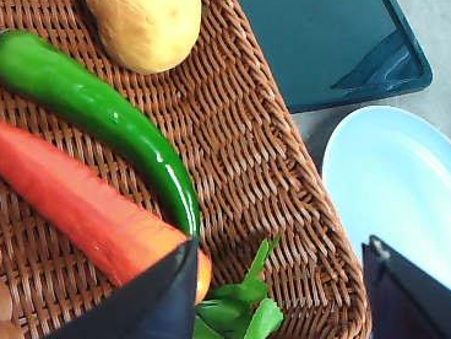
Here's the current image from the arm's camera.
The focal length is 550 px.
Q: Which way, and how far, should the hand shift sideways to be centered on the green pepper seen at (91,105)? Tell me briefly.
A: About 99 mm left.
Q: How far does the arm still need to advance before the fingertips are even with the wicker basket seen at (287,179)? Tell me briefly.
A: Estimated 183 mm.
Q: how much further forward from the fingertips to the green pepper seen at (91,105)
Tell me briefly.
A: 163 mm in the pointing direction.
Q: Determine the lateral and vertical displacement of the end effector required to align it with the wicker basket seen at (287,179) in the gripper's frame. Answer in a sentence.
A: Shift 3 mm right and 62 mm down.
